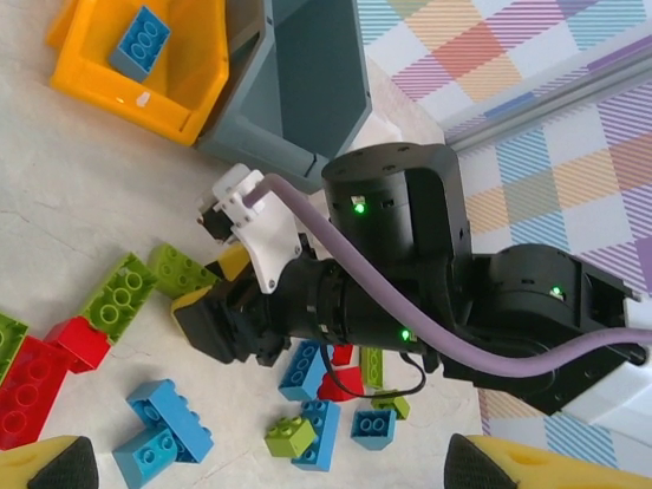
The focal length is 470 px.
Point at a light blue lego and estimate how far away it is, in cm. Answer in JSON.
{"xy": [319, 412], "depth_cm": 44.6}
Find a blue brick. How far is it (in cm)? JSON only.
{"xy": [136, 53], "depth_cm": 38.9}
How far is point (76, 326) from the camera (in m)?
0.29
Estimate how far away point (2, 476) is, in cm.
7.1
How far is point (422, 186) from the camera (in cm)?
22.7
